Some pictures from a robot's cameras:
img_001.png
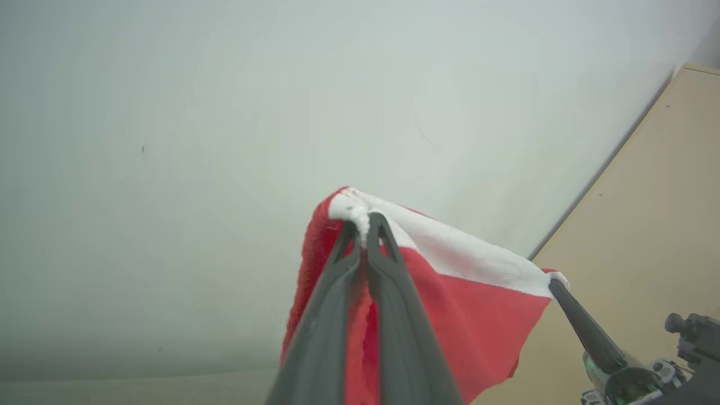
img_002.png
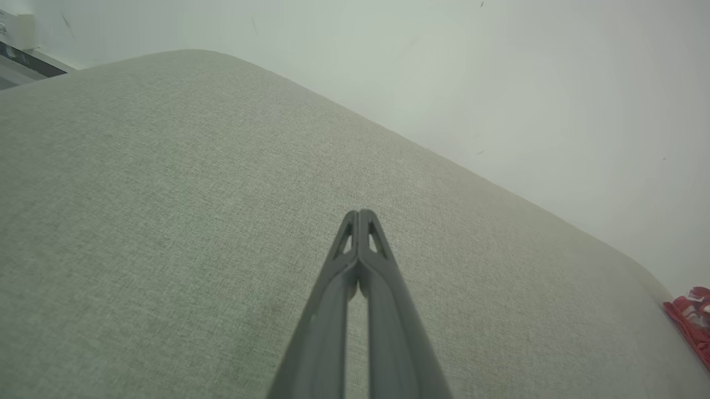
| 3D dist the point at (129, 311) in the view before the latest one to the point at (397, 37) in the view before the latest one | 0.580m |
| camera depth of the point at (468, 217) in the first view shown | 0.633m |
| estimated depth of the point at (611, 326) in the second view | 0.297m |
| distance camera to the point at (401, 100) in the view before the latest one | 0.435m |
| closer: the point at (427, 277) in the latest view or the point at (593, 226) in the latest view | The point at (427, 277) in the latest view |
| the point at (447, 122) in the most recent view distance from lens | 0.622m |
